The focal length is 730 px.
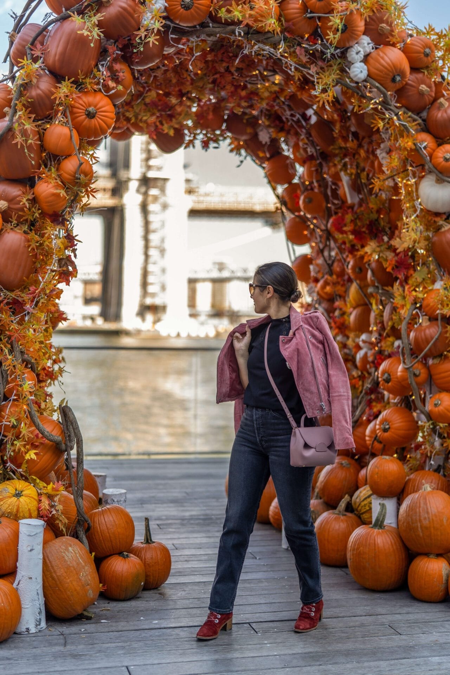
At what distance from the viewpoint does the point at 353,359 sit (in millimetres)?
4324

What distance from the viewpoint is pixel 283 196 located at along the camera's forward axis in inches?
182

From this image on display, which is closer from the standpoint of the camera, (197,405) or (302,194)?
(302,194)

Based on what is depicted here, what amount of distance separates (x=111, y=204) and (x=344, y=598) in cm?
3846

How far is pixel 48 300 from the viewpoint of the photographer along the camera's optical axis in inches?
111

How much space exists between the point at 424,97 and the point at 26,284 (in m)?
1.89

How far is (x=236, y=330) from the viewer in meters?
2.72

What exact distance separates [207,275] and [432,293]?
143 ft

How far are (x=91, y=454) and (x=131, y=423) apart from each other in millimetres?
13005

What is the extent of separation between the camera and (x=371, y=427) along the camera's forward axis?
3674 millimetres

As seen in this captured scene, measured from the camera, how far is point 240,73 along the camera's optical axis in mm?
3668

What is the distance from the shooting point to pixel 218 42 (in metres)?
3.40

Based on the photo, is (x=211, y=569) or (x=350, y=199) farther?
(x=350, y=199)

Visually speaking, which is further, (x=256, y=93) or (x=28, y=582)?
(x=256, y=93)

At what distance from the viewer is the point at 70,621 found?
2.67 metres

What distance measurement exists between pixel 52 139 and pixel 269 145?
2.11 meters

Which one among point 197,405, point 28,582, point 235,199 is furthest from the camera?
point 235,199

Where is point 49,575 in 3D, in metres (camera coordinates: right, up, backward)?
(-0.63, -0.85, -2.62)

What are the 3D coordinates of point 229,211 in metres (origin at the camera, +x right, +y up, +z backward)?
(0.23, 6.51, -38.06)

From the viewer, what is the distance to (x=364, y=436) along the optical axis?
387cm

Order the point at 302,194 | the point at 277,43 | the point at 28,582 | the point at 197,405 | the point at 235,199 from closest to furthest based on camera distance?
1. the point at 28,582
2. the point at 277,43
3. the point at 302,194
4. the point at 197,405
5. the point at 235,199

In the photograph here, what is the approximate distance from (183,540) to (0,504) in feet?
4.65

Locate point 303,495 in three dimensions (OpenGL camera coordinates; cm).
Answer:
(27, -55, -254)
